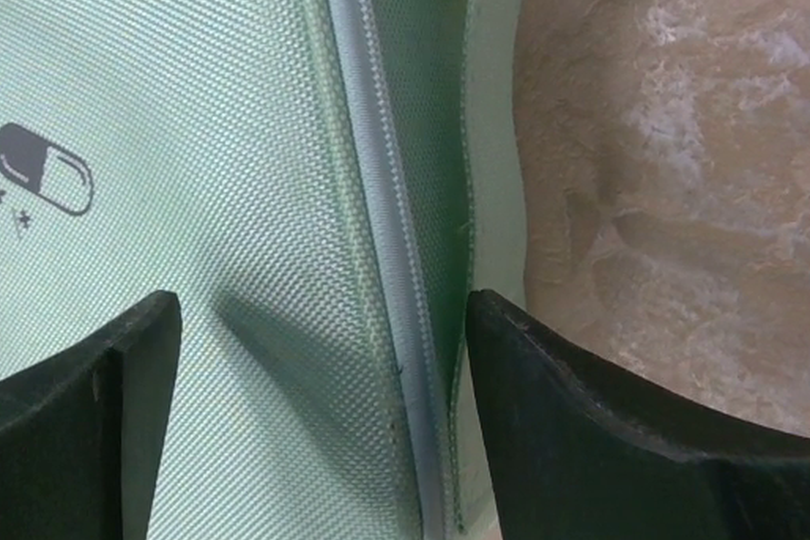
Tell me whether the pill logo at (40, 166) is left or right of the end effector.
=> left
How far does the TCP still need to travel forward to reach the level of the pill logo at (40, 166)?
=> 0.049 m
